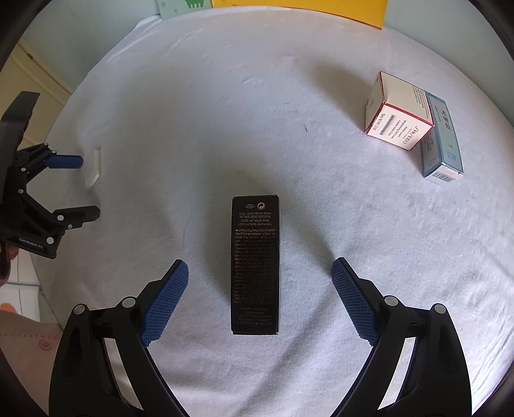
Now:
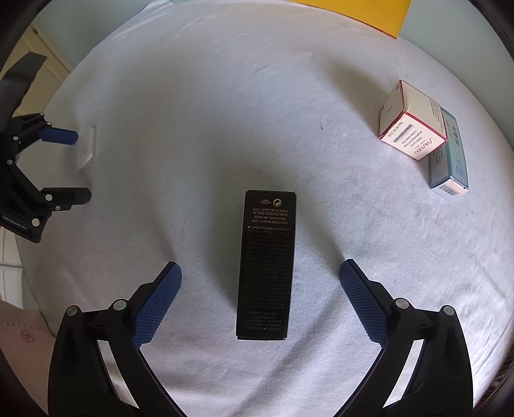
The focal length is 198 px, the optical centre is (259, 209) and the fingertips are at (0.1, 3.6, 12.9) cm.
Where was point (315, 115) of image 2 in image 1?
[300, 119]
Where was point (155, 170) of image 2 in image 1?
[156, 184]
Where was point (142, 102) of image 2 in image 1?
[141, 122]
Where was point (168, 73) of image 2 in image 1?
[163, 93]
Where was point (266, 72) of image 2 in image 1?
[252, 81]
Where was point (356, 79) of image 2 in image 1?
[341, 77]
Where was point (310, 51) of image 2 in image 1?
[294, 55]
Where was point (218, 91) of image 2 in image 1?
[209, 104]
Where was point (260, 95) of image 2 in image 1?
[247, 105]
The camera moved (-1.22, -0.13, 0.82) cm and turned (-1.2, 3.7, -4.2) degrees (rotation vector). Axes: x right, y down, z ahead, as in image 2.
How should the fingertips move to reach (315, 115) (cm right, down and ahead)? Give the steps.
Same point in image 1: (300, 119)
Lens distortion: too large to triangulate
Depth by eye ≈ 11.5 cm
Right of the camera ≈ 3.7 cm
Down from the camera ≈ -6.1 cm
Offset = (right, down, depth) - fingertips = (3.7, -6.1, 11.5) - (0.1, 3.6, 12.9) = (3.6, -9.7, -1.4) cm
Between the fingers? no
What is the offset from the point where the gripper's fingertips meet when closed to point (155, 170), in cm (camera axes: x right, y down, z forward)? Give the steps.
Same point in image 1: (156, 184)
Lens distortion: noticeable, but triangulation still works here
Without the rotation = (156, 184) rotated by (1.2, -3.7, 4.2) degrees = (141, 171)
Parallax in x = 141 - 155 = -14 px
Pixels from centre = 141 - 259 = -118 px
Depth = (focal length × move right - pixels from centre × move ahead) / parallax = (198 × (-1.22) - (-118) × 0.82) / (-14) = (-241.56 - (-96.76)) / (-14) = -144.8 / (-14) = 10.3 cm
Right of the camera ≈ -6.0 cm
Down from the camera ≈ -2.3 cm
Offset = (right, down, depth) - fingertips = (-6.0, -2.3, 10.3) - (0.1, 3.6, 12.9) = (-6.1, -5.9, -2.6) cm
Between the fingers? no
